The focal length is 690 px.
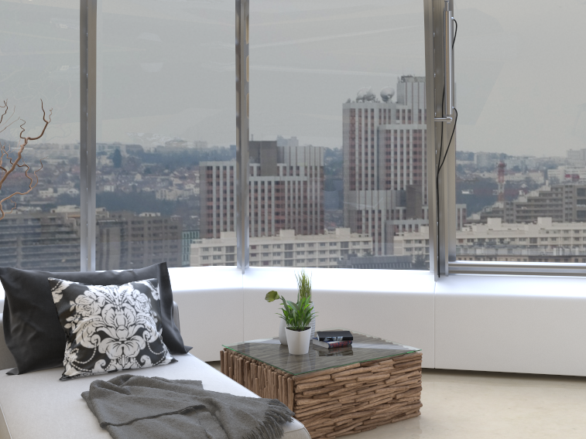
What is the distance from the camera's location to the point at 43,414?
3.12 metres

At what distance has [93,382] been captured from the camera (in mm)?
3247

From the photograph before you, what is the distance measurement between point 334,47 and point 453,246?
1.88m

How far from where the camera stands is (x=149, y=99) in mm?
5455

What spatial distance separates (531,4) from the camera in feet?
15.9

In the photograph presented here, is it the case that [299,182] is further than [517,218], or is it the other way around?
[299,182]

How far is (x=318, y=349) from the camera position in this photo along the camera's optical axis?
14.3 ft

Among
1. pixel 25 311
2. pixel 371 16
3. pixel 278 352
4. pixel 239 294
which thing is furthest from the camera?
pixel 239 294

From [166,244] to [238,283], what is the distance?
73 cm

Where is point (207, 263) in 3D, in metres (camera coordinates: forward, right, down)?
(6.07, -0.74, 0.38)

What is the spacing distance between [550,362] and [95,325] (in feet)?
10.7

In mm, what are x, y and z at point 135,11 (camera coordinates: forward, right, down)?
(5195, -1188, -1567)

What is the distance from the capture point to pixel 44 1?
5001 mm

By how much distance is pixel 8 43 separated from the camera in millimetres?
5049

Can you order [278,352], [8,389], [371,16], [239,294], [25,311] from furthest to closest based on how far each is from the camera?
[239,294] > [371,16] > [278,352] > [25,311] > [8,389]

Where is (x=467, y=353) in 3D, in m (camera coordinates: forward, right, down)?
(5.18, 1.33, 1.02)

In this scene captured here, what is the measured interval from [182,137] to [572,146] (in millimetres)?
3075

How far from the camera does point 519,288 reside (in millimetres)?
5160

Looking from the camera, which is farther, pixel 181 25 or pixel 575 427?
pixel 181 25

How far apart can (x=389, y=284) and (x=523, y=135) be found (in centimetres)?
156

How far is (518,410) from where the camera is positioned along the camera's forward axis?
4397mm

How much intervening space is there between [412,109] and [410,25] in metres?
0.65
